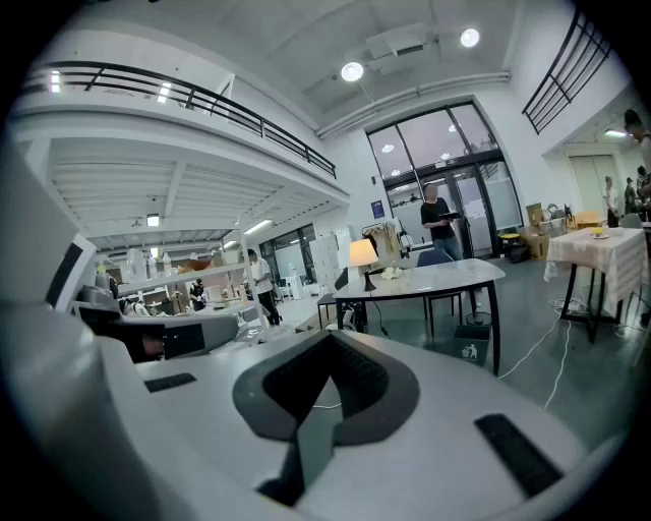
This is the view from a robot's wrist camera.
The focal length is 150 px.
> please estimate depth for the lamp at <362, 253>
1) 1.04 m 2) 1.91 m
1)
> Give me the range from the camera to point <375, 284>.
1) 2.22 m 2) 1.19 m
2)
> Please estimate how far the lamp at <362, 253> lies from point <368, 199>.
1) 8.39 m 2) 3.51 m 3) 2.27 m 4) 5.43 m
2)
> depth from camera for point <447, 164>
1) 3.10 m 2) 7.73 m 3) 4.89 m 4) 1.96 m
1)
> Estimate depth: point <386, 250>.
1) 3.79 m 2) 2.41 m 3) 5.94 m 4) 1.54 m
1)
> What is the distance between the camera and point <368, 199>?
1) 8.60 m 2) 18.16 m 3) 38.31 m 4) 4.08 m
4)
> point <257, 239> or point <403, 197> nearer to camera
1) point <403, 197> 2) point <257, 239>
1)
